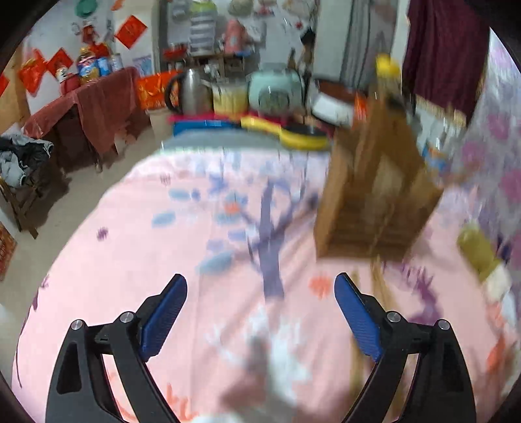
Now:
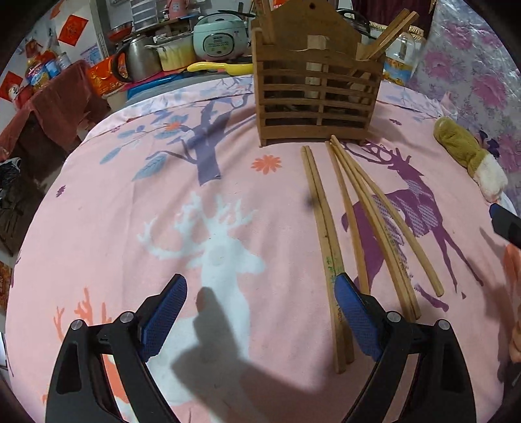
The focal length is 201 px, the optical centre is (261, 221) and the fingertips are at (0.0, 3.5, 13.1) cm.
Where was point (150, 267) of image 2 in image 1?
[220, 366]
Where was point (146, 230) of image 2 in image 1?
[215, 333]
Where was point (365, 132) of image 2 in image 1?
[403, 251]
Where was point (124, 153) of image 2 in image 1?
[180, 227]
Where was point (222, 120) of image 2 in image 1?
[284, 223]
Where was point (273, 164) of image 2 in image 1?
[327, 284]
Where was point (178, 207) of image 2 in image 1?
[245, 316]
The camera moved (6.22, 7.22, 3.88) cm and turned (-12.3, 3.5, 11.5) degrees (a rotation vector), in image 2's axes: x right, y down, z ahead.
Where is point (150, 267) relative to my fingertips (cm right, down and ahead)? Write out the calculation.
In image 1: (220, 366)
Lens distortion: too large to triangulate
Depth ≈ 13.6 cm
Right of the camera ≈ -8.6 cm
Down from the camera ≈ 3.6 cm
Offset = (right, down, depth) - fingertips = (-8.6, 3.6, 13.6) - (0.0, 3.5, 13.1) = (-8.6, 0.1, 0.5) cm
Between the fingers? no
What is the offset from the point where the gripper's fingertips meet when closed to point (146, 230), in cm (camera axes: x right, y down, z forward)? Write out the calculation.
In image 1: (215, 333)
Lens distortion: too large to triangulate
Depth ≈ 15.4 cm
Right of the camera ≈ -10.0 cm
Down from the camera ≈ 0.8 cm
Offset = (right, down, depth) - fingertips = (-10.0, 0.8, 15.4) - (0.0, 3.5, 13.1) = (-10.0, -2.7, 2.3) cm
Between the fingers? no
